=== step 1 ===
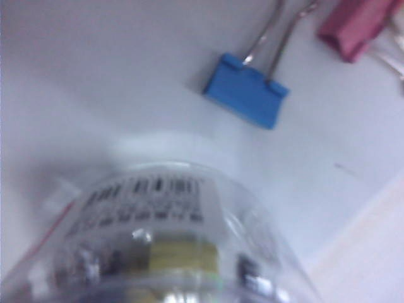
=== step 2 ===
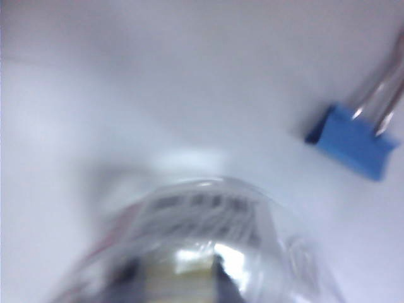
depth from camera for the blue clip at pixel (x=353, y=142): 96 millimetres
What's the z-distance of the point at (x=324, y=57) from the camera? 94 millimetres
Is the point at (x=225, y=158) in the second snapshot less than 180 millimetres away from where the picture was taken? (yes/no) Yes
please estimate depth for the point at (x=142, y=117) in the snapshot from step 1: 103 millimetres
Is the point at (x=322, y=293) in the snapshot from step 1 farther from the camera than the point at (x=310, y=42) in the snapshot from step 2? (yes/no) Yes
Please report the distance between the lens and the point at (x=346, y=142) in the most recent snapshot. 96 millimetres
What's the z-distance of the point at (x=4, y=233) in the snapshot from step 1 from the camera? 111 millimetres
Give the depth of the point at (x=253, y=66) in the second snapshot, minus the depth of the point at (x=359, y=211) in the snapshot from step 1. -25 millimetres
